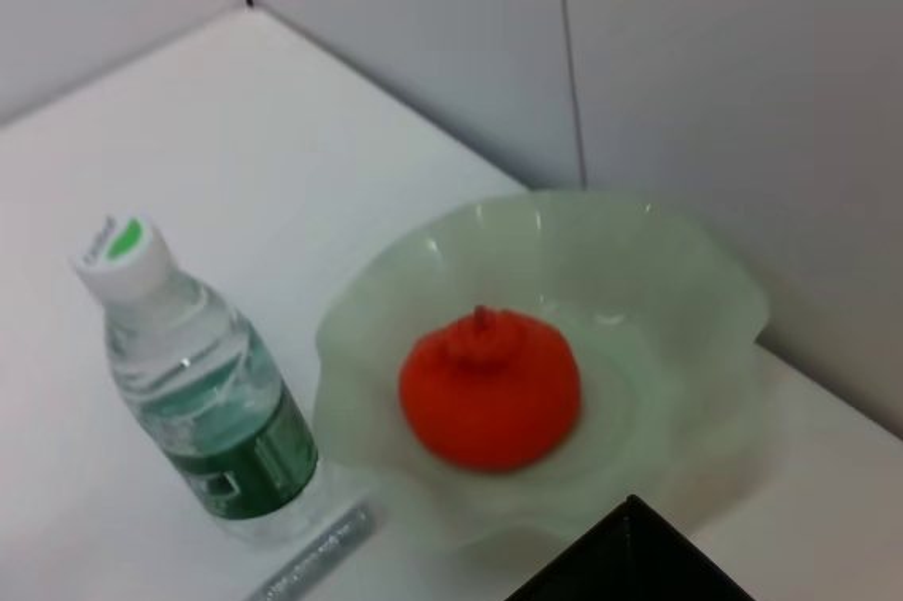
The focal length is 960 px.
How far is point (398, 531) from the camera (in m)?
0.457
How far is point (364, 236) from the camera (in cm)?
59.7
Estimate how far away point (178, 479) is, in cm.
49.6
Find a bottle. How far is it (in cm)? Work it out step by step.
Pixel: (196, 374)
Endpoints: (138, 422), (258, 336)
Span in the image = sqrt((258 - 138)^2 + (422 - 336)^2) = 148 px
Physical span: about 5.9 cm
Depth = focal length * physical span / span in the image = 960 * 5.9 / 148 = 38.3 cm
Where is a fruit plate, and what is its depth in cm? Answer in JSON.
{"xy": [658, 314], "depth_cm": 49.5}
